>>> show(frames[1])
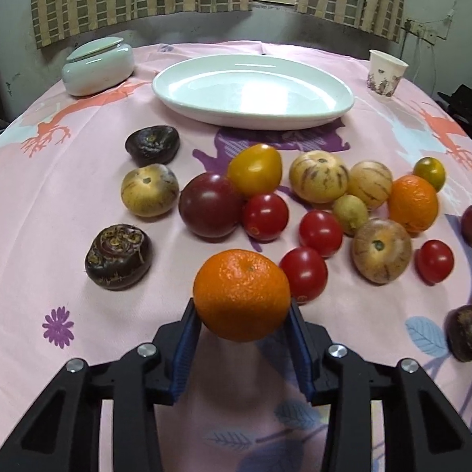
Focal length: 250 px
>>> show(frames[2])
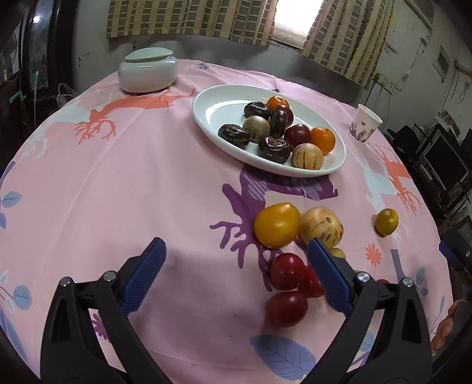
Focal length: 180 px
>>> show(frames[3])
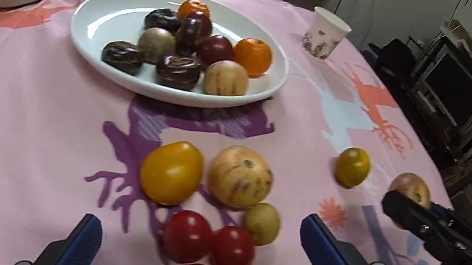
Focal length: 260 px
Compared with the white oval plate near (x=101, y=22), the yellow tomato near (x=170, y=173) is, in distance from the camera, closer.
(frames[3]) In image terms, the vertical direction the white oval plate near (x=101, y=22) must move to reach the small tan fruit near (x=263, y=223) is down.
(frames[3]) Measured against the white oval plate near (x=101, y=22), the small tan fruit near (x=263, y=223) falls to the right in the image.
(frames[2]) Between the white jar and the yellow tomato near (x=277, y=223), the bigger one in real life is the white jar.
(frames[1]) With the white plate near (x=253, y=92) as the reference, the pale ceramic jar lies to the left in the picture.
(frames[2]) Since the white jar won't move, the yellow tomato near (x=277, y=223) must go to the left in the image to meet it.
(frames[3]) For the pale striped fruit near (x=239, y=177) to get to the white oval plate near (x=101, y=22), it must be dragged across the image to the left.
